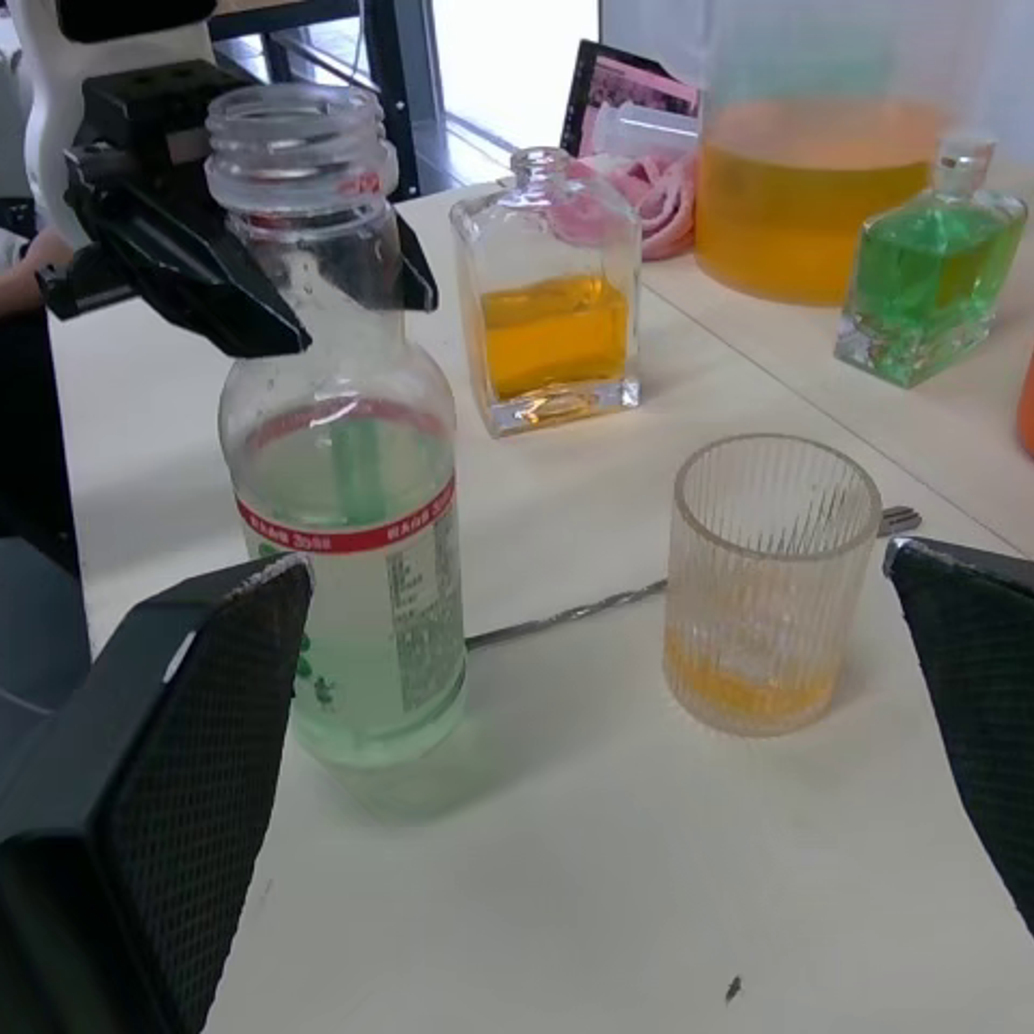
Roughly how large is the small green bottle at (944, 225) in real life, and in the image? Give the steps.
Actual size: about 13.4 cm
Endpoints: (892, 382), (974, 137)
Size in pixels = sqrt((974 - 892)^2 + (382 - 137)^2) = 258 px
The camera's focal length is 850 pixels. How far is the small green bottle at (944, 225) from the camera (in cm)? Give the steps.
Distance = focal length * actual size / size in pixels = 850 * 13.4 / 258 = 44.1 cm
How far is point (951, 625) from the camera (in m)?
0.089
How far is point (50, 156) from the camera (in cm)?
24.4
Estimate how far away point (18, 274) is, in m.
0.949
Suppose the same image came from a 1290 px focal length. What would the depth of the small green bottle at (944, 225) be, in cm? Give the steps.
Distance = focal length * actual size / size in pixels = 1290 * 13.4 / 258 = 67.0 cm
